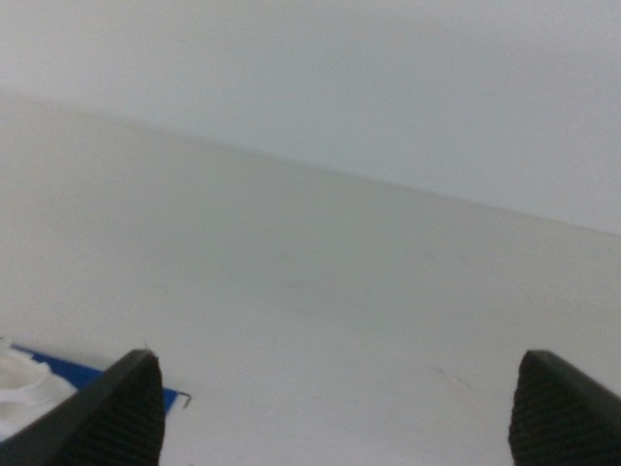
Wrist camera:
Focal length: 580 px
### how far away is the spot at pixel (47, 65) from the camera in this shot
64.6 cm from the camera.

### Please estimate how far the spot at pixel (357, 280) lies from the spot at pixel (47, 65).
Somewhere around 43.0 cm.

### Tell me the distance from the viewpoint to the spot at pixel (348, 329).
The camera is 44.5 cm from the spot at pixel (348, 329).

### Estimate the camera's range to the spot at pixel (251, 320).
Roughly 44.7 cm.

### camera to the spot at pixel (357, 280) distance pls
Depth: 48.7 cm.

